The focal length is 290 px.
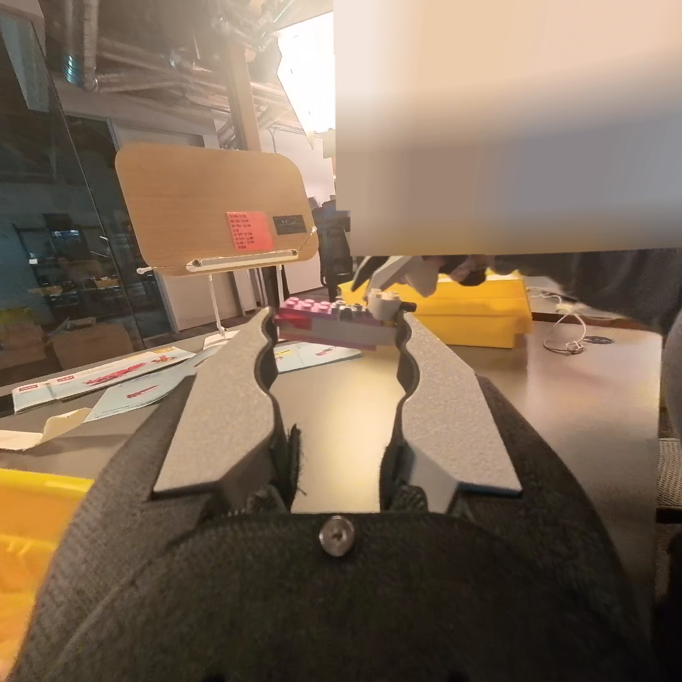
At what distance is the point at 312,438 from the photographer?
266 mm

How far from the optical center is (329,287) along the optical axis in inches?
115.97

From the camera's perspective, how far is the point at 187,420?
7.6 cm

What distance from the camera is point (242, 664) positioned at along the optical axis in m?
0.038

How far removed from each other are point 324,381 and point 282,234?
37.9cm

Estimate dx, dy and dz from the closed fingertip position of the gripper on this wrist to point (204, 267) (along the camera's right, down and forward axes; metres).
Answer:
(-0.246, -0.117, 0.362)

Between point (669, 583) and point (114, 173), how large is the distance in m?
4.773

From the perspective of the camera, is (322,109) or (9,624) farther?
(322,109)

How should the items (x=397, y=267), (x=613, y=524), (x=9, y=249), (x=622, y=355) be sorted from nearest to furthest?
(x=613, y=524)
(x=397, y=267)
(x=622, y=355)
(x=9, y=249)

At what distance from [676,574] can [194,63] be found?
3.858m

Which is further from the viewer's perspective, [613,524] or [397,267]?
[397,267]

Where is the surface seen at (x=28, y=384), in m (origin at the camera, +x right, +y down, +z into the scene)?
(-0.529, 0.074, 0.485)

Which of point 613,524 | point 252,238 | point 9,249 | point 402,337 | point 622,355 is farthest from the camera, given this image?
point 9,249

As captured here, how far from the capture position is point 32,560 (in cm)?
10.0

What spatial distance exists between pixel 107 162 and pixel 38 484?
4658mm

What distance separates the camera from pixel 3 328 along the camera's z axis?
2.378 metres

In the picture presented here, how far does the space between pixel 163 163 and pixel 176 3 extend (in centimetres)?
344.6

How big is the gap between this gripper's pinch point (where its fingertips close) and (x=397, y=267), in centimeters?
13.0

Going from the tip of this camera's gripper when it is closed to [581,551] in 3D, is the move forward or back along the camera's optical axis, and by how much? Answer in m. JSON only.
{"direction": "back", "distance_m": 0.100}

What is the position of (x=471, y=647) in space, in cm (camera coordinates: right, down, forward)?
(1.8, 4.2, 3.9)

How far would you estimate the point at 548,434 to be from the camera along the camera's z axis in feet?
0.788

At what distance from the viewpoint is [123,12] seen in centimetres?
248.2

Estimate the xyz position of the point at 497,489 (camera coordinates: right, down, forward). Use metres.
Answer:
(0.033, 0.032, 0.061)

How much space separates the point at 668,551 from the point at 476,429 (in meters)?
0.236

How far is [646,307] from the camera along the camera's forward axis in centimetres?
25.2

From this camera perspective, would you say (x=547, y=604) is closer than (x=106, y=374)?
Yes

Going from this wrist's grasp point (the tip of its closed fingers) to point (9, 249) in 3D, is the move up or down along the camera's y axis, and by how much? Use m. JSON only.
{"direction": "up", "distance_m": 0.986}
